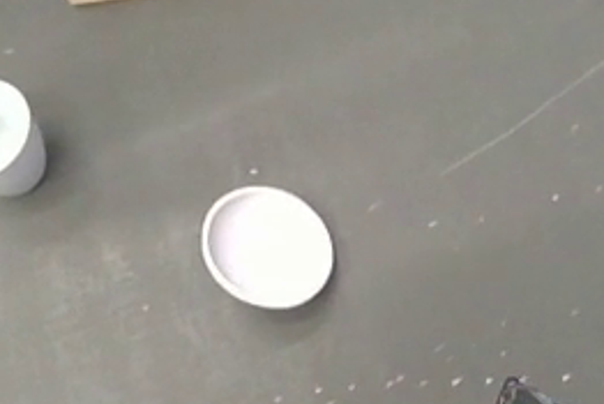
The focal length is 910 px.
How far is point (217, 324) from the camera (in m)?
0.36
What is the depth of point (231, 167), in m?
0.39
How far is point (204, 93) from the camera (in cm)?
40.1
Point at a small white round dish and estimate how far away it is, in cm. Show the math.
Location: (266, 245)
Edges: (204, 248), (333, 248)
Size in pixels = 333 − 204 = 129 px
Physical size ≈ 5.2 cm
Distance from the camera = focal length × physical size ÷ size in pixels = 910 × 5.2 ÷ 129 = 36.7 cm
